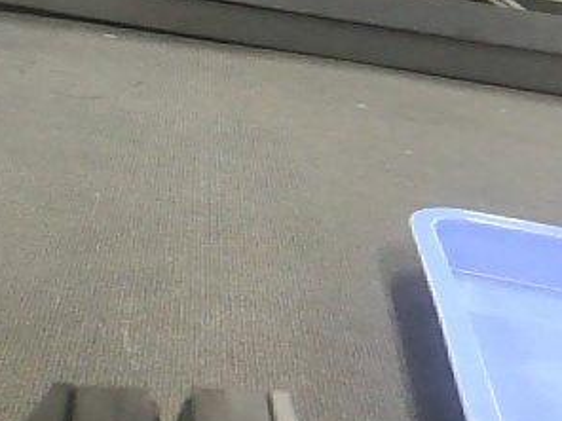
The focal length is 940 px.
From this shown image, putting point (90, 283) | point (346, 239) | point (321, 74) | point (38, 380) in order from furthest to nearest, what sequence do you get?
point (321, 74) → point (346, 239) → point (90, 283) → point (38, 380)

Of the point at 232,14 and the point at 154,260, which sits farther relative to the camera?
the point at 232,14

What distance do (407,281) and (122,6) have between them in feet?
1.761

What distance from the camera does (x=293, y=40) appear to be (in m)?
0.970

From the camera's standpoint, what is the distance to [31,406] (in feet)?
1.186

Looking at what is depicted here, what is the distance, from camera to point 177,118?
732 millimetres

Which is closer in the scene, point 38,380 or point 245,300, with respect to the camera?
point 38,380

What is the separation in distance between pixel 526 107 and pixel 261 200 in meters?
0.424

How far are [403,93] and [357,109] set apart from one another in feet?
0.286

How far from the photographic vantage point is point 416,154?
2.469 ft

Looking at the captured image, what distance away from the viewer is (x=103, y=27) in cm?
94.7

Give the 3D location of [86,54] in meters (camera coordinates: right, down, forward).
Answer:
(-0.177, -0.144, 0.850)

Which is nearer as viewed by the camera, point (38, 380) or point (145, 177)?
point (38, 380)

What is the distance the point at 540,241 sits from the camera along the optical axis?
519 millimetres

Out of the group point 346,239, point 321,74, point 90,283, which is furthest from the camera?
point 321,74

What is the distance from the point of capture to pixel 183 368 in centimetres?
40.5

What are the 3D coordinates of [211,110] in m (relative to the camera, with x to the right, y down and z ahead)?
(-0.056, -0.082, 0.770)

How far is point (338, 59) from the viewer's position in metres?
0.979

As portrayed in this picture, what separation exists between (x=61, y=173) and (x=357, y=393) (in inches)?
10.12

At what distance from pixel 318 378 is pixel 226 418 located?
0.323 m

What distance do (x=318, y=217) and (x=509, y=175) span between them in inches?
8.24

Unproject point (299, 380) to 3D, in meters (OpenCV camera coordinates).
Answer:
(0.008, 0.075, 0.418)

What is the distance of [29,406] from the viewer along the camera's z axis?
0.356 meters
